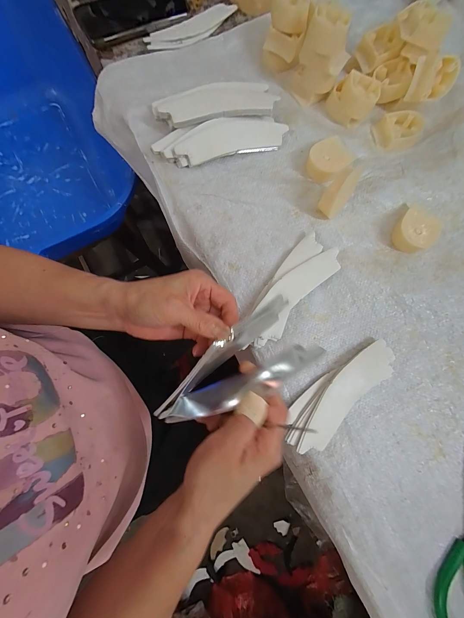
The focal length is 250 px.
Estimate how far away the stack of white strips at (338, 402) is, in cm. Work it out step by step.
Edge pixels: (384, 340), (289, 445)
True size: about 16.3 cm
Apparent size = sqrt((384 - 289)^2 + (445 - 340)^2) = 142 px
Distance from the camera = focal length * true size / apparent size = 250 * 16.3 / 142 = 28.7 cm
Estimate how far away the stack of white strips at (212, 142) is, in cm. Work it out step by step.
Edge pixels: (155, 153), (288, 126)
True size: about 18.3 cm
Apparent size = sqrt((288 - 155)^2 + (153 - 126)^2) = 136 px
Distance from the camera = focal length * true size / apparent size = 250 * 18.3 / 136 = 33.6 cm
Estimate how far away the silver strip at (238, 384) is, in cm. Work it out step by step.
Edge pixels: (154, 414), (324, 351)
True size: about 16.7 cm
Apparent size = sqrt((324 - 154)^2 + (414 - 351)^2) = 181 px
Distance from the camera = focal length * true size / apparent size = 250 * 16.7 / 181 = 23.1 cm
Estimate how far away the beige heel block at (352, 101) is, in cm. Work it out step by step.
Edge pixels: (368, 76), (336, 123)
True size: about 8.0 cm
Apparent size = sqrt((368 - 336)^2 + (123 - 76)^2) = 57 px
Distance from the camera = focal length * true size / apparent size = 250 * 8.0 / 57 = 35.1 cm
